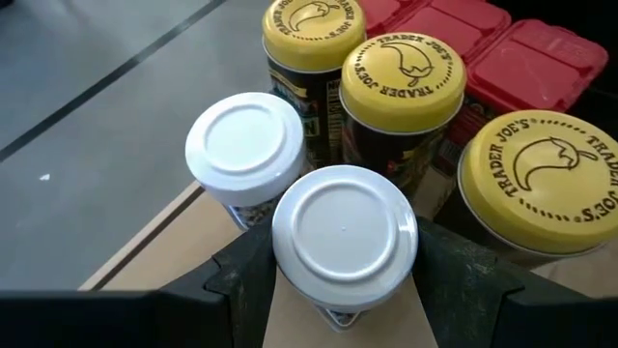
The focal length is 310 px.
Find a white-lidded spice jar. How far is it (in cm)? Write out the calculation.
Pixel: (245, 156)
Edge pixels: (206, 190), (294, 110)
Apparent size = √((294 - 206)² + (190 - 110)²) = 119 px
Real size ≈ 4.6 cm
Distance from the camera = focal length × real size / apparent size = 310 × 4.6 / 119 = 12.0 cm
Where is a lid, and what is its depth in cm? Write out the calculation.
Pixel: (344, 221)
Edge pixels: (293, 184), (396, 287)
Apparent size = √((396 - 293)² + (287 - 184)²) = 146 px
Real size ≈ 4.5 cm
Distance from the camera = focal length × real size / apparent size = 310 × 4.5 / 146 = 9.6 cm
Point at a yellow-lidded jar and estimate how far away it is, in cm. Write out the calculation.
Pixel: (404, 69)
Edge pixels: (342, 74), (442, 128)
Apparent size = √((442 - 342)² + (128 - 74)²) = 114 px
Real size ≈ 4.6 cm
Distance from the camera = focal length × real size / apparent size = 310 × 4.6 / 114 = 12.5 cm
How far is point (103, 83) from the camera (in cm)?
164.1
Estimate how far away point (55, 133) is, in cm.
149.0
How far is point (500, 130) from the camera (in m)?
0.108
